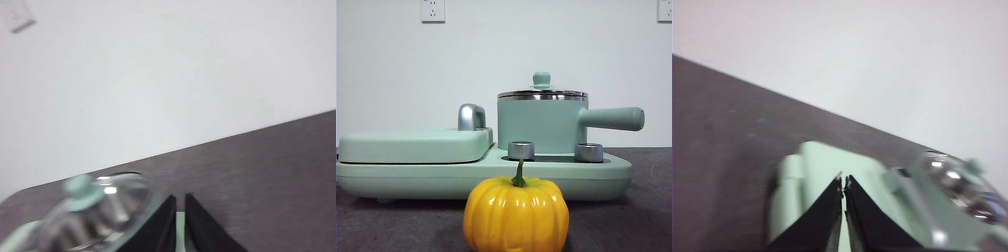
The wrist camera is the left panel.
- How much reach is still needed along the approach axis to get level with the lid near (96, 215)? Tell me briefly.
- 6.8 in forward.
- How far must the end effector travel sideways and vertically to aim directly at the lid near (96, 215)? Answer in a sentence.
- Move 3.9 in to the left and 5.4 in down to align with the lid near (96, 215).
